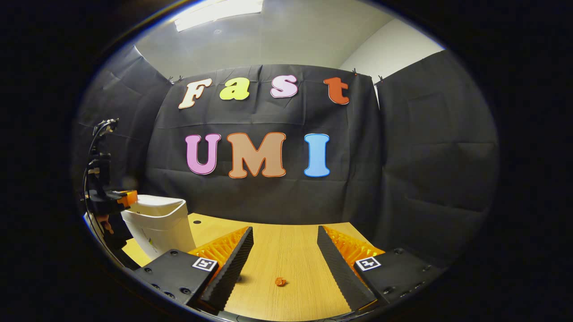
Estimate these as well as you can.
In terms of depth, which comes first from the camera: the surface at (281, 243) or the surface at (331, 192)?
the surface at (281, 243)
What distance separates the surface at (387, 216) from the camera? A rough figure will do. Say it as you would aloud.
eighty-one centimetres
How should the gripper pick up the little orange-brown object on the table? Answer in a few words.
Pinch it gently between the fingertips.
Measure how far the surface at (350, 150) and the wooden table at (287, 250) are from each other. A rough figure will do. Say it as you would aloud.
seventy-nine centimetres
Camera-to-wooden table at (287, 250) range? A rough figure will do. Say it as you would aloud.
fifty-eight centimetres
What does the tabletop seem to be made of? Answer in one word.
Wood
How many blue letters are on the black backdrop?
There is one blue letter.
